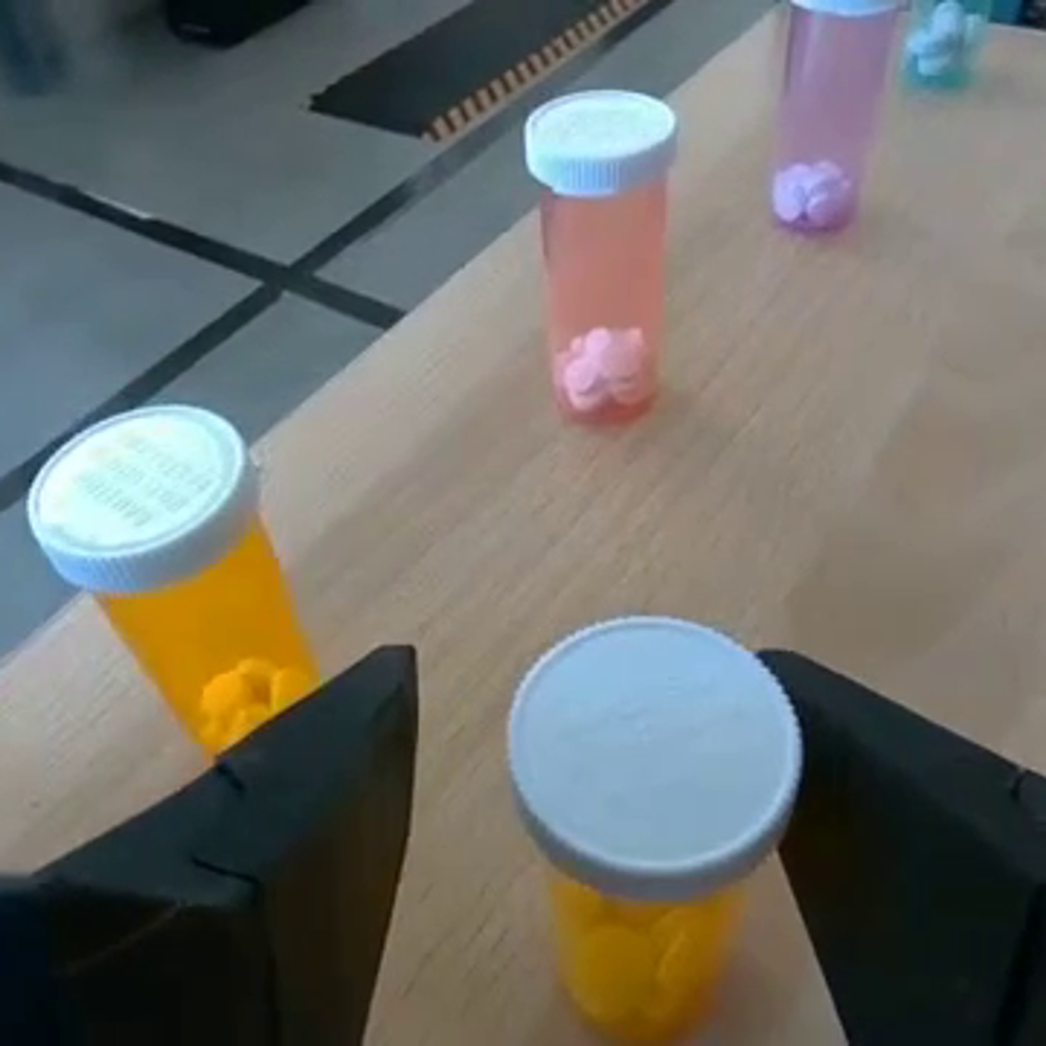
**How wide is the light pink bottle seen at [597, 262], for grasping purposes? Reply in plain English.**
Probably around 23 millimeters.

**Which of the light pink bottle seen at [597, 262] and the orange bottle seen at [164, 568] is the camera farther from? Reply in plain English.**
The light pink bottle is farther.

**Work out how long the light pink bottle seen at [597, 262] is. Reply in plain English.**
Somewhere around 66 millimeters.

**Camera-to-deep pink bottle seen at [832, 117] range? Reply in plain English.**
About 227 millimeters.

